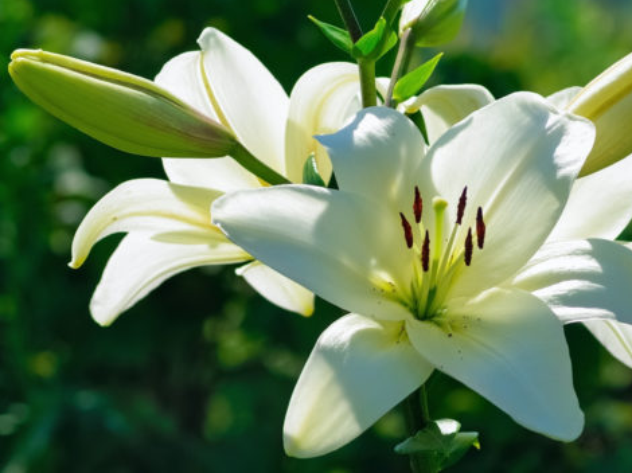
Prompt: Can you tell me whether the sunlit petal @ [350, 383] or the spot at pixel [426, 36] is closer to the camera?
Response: The sunlit petal @ [350, 383].

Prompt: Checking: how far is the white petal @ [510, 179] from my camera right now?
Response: 24.1 inches.

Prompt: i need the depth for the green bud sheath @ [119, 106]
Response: 24.3 inches.

